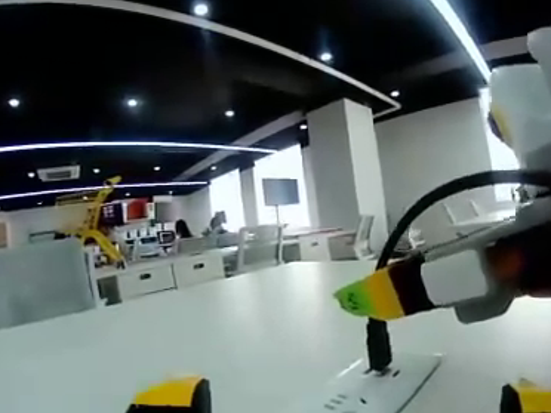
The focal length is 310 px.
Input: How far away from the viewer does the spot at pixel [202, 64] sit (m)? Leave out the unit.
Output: 3.379
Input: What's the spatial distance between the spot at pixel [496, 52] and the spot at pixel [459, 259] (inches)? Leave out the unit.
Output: 165.0
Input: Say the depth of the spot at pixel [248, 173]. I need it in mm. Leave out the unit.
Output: 6547
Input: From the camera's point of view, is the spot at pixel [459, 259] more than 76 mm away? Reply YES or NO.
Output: YES.
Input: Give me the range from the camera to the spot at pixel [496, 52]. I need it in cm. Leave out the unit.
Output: 279.9
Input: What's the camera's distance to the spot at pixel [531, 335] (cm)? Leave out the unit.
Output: 17.3
